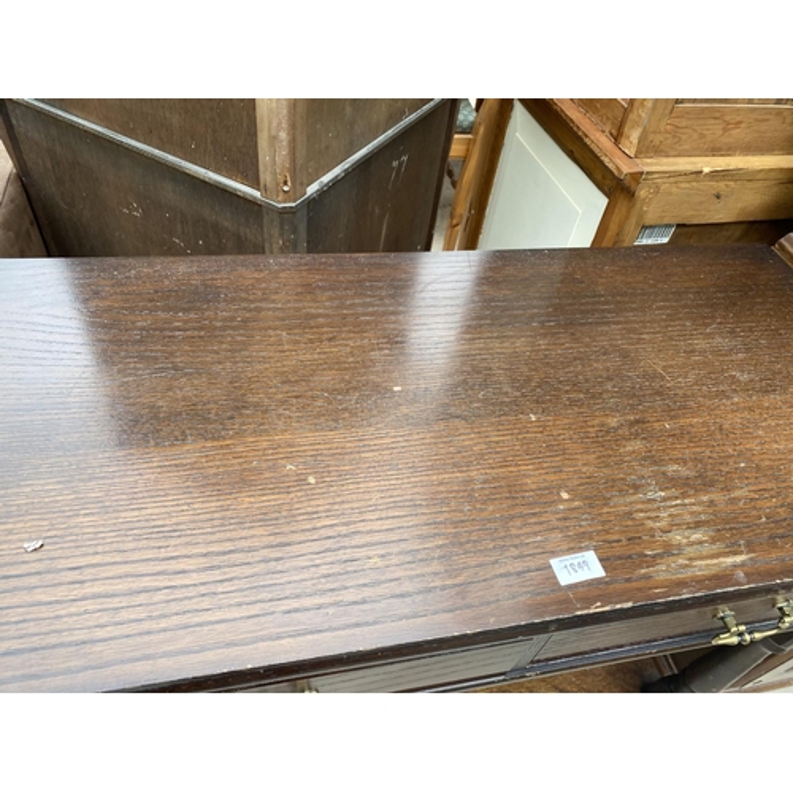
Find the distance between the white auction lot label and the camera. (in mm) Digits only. 758
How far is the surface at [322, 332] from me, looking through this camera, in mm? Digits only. 877
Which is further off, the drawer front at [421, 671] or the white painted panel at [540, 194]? white painted panel
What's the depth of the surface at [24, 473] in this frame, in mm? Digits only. 757
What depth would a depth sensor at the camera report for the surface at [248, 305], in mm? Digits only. 887
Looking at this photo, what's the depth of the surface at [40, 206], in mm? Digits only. 1340
